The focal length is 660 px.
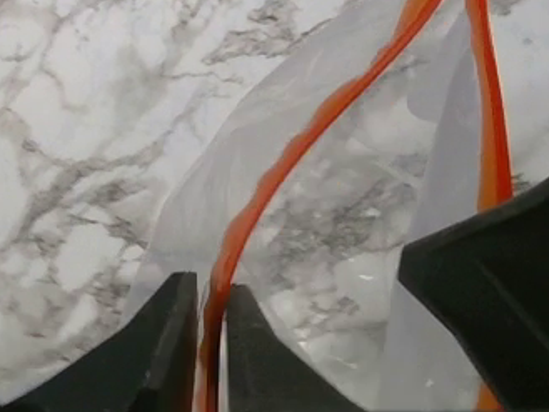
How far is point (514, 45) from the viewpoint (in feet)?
1.259

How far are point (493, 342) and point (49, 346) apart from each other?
1.207ft

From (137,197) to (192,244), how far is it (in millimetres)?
53

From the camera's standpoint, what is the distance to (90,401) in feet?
0.253

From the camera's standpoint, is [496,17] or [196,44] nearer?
[496,17]

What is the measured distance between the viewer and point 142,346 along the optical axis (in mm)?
100

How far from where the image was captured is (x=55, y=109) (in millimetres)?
471

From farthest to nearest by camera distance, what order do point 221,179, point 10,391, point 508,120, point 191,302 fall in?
point 10,391 → point 221,179 → point 508,120 → point 191,302

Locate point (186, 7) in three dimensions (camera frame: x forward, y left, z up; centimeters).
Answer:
(44.8, 6.1, 13.6)

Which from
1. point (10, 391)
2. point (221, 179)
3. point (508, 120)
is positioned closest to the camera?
point (508, 120)

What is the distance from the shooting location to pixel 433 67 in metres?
0.396

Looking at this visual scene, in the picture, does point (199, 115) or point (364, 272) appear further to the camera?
point (199, 115)

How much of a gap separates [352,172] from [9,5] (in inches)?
11.78

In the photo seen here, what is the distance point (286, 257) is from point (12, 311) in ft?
0.693

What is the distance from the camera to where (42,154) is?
0.471m

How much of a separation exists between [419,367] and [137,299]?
188 mm

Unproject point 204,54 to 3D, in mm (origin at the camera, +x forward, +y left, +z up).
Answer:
(440, 48, 102)

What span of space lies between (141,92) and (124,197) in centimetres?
7.4

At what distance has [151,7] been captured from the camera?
0.456 meters

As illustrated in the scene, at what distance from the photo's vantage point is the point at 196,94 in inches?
17.29

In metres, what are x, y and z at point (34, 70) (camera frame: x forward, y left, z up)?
(0.480, 0.180, 0.101)

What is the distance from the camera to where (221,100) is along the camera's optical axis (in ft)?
1.423

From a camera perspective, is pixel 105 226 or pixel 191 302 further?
pixel 105 226
